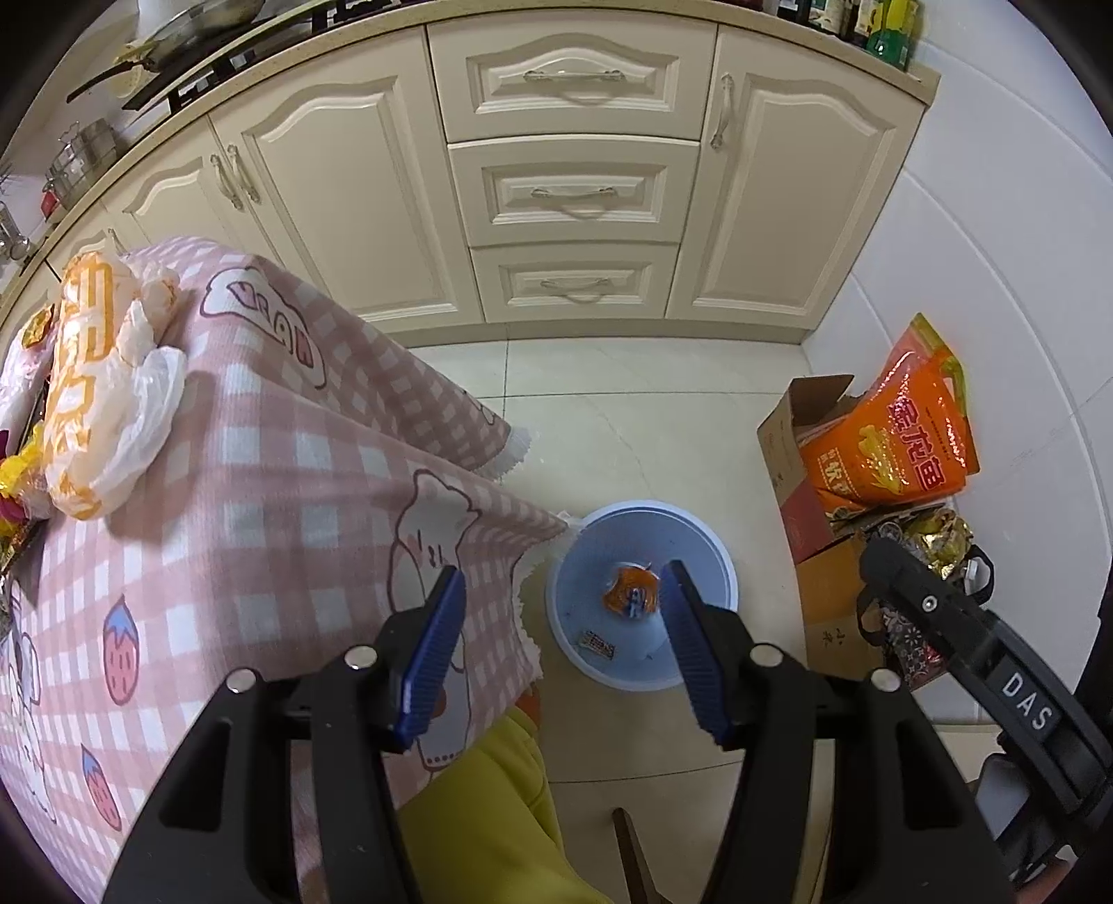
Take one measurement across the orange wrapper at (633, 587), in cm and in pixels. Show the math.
True span ≈ 9.0 cm
Edge pixels: (626, 617), (638, 567)
Apparent span = sqrt((638 - 626)^2 + (617 - 567)^2) = 51 px
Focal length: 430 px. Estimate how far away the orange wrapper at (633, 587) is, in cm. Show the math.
Distance = focal length * true span / apparent span = 430 * 9.0 / 51 = 75.9 cm
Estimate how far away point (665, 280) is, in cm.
81.0
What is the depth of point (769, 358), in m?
0.974
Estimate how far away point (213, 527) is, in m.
0.082
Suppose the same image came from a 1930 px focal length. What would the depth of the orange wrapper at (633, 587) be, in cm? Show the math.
Distance = focal length * true span / apparent span = 1930 * 9.0 / 51 = 340.6 cm
